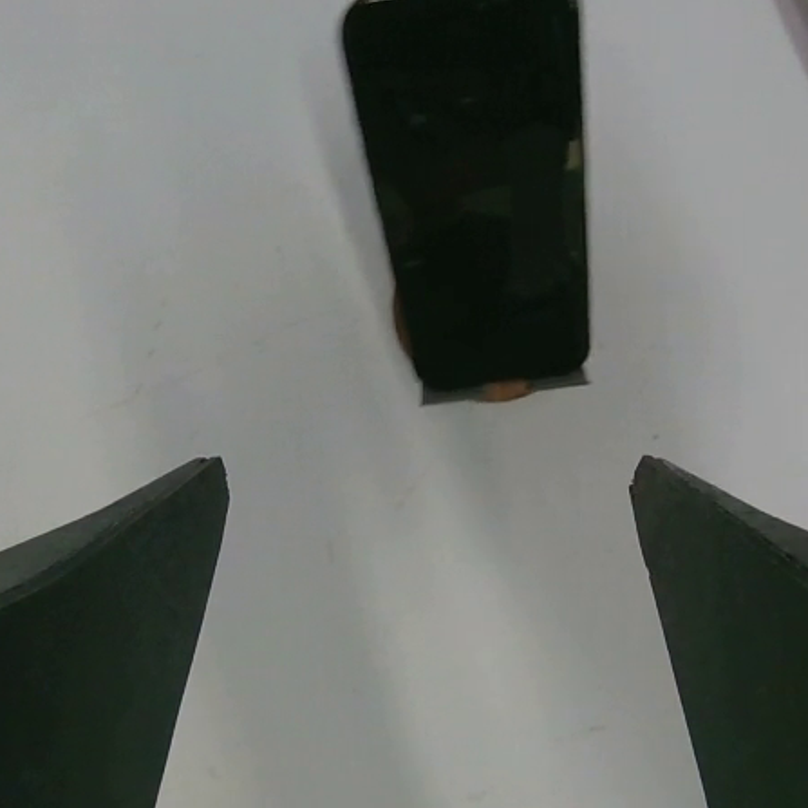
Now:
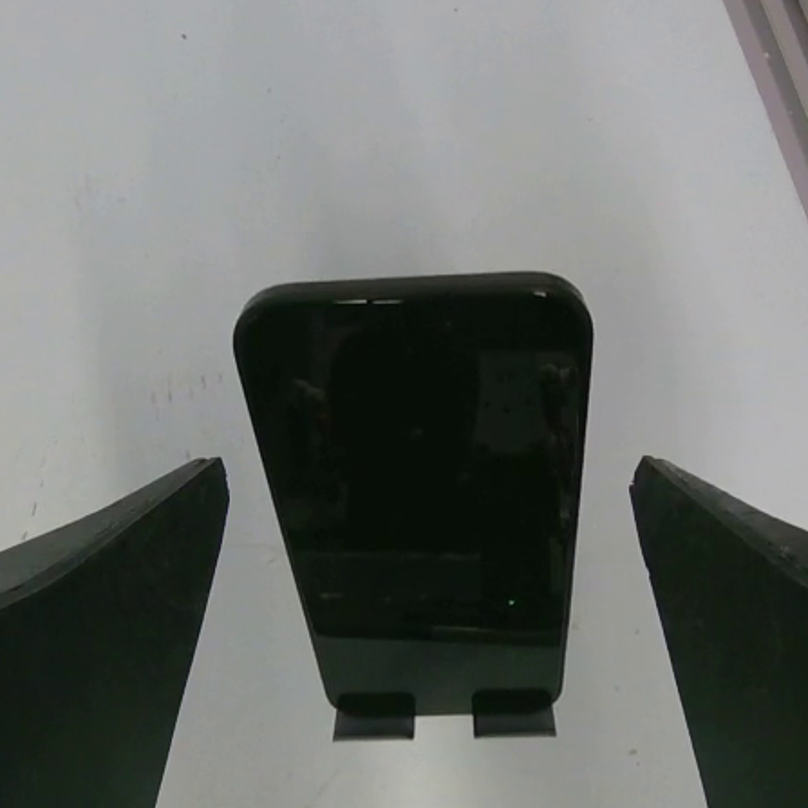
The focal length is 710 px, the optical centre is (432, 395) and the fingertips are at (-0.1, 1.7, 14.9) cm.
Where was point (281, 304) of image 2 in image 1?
[368, 2]
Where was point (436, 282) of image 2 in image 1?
out of view
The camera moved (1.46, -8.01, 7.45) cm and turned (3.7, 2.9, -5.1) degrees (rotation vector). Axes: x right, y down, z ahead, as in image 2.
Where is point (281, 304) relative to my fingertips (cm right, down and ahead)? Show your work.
Same point in image 1: (368, 2)
Lens distortion: small
Corrected for the turn = (368, 2) rotated by (-3.7, -2.9, 5.1) degrees = (367, 53)
Disparity in y = 53 - 304 = -251 px
Pixels from centre = 53 - 395 = -342 px
Depth = (focal length · move down - pixels from centre · move ahead) / disparity = (710 · (-8.01) - (-342) · 7.45) / (-251) = (-5687.1 - (-2547.9)) / (-251) = -3139.2 / (-251) = 12.5 cm
Right of the camera = (x - centre x) · depth / focal length = (281 - 432) · 12.5 / 710 = -2.7 cm
Down from the camera = (y - centre y) · depth / focal length = (304 - 395) · 12.5 / 710 = -1.6 cm
From the fingertips = (right, down, depth) - fingertips = (-2.7, -1.6, 12.5) - (-0.1, 1.7, 14.9) = (-2.6, -3.3, -2.4) cm
Between the fingers? no
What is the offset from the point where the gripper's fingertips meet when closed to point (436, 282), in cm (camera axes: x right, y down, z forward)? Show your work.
Same point in image 1: out of view, so can't triangulate
Depth by eye ≈ 13.3 cm
Right of the camera = (x - centre x) · depth / focal length = (436 - 432) · 13.3 / 710 = 0.1 cm
Down from the camera = (y - centre y) · depth / focal length = (282 - 395) · 13.3 / 710 = -2.1 cm
From the fingertips = (right, down, depth) - fingertips = (0.1, -2.1, 13.3) - (-0.1, 1.7, 14.9) = (0.2, -3.8, -1.6) cm
Between the fingers? no
